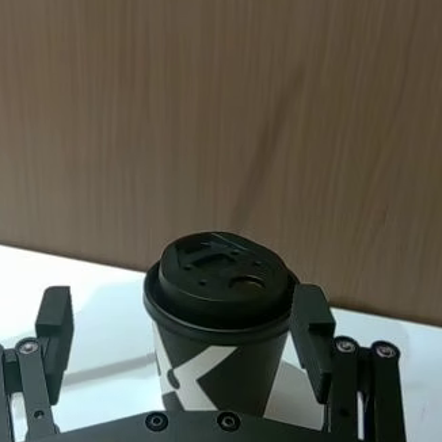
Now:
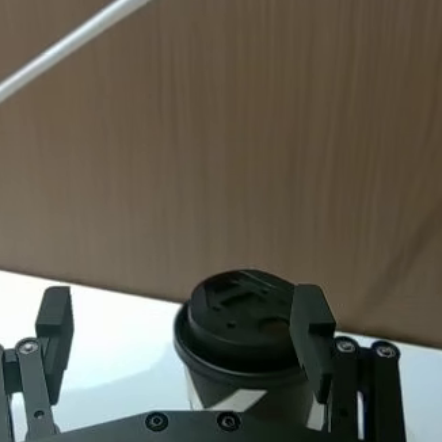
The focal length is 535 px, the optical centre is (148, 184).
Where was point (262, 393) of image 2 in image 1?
[232, 350]
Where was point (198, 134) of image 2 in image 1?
[170, 98]
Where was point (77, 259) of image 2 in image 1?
[40, 224]
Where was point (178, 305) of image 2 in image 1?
[142, 274]
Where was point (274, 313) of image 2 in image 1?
[246, 274]
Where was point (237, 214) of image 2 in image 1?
[206, 182]
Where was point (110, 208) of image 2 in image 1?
[76, 173]
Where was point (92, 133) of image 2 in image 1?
[60, 94]
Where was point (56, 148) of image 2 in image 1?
[21, 109]
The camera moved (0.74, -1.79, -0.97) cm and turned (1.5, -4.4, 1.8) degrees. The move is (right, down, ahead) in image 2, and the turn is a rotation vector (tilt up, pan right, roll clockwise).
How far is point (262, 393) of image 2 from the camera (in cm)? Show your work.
Match in image 1: (232, 350)
Lens distortion: small
With the camera's turn undone = (232, 350) rotated by (-1.5, 4.4, -1.8) degrees = (281, 365)
Disparity in y = 365 - 393 = -28 px
Pixels from centre = 365 - 184 = 181 px
Depth = (focal length * move down - pixels from centre * move ahead) / disparity = (535 * (-1.79) - 181 * (-0.97)) / (-28) = (-957.65 - (-175.57)) / (-28) = -782.08 / (-28) = 27.9 cm
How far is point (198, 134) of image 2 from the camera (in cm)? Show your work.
Match in image 1: (170, 98)
Lens distortion: small
With the camera's turn undone = (170, 98) rotated by (-1.5, 4.4, -1.8) degrees = (209, 111)
Disparity in y = 111 - 134 = -23 px
Pixels from centre = 111 - 184 = -73 px
Depth = (focal length * move down - pixels from centre * move ahead) / disparity = (535 * (-1.79) - (-73) * (-0.97)) / (-23) = (-957.65 - 70.81) / (-23) = -1028.46 / (-23) = 44.7 cm
